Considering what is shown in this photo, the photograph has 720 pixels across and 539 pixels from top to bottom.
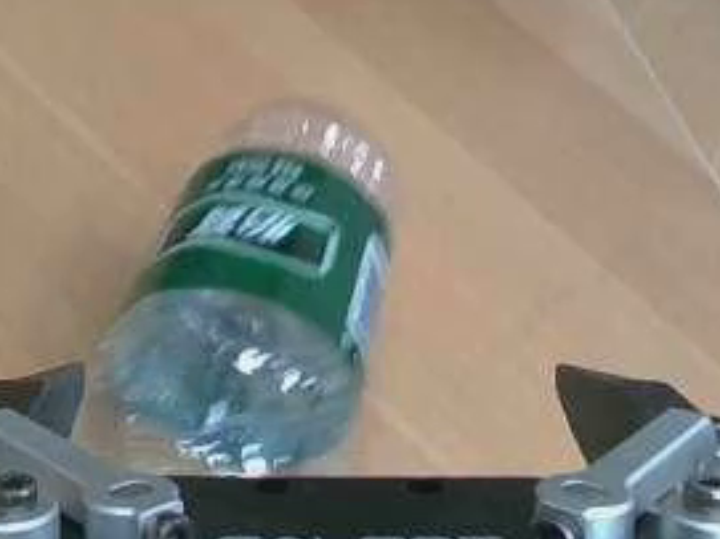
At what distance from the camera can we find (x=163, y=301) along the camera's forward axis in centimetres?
20.8

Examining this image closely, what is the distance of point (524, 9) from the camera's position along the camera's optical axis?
54.1 cm

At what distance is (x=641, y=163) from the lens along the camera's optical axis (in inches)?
19.47

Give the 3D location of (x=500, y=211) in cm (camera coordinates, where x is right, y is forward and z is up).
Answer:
(5.3, 40.8, 2.4)

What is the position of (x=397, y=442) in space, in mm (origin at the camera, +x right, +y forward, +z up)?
(10, 304, -48)

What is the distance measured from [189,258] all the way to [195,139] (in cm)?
13.3

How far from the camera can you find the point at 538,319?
37.6 centimetres

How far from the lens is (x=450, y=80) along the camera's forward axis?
1.482 ft

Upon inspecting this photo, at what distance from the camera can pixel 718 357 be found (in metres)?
0.422

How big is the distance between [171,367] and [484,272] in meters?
0.186

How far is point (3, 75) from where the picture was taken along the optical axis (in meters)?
0.308

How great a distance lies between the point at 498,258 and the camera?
386 mm

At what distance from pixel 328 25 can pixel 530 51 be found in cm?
12.6

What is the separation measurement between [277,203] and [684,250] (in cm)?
28.8

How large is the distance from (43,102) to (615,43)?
360mm

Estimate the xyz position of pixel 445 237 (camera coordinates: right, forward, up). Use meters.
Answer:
(0.029, 0.377, 0.012)

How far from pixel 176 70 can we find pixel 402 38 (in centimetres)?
13.1

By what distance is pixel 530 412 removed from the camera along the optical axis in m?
0.343
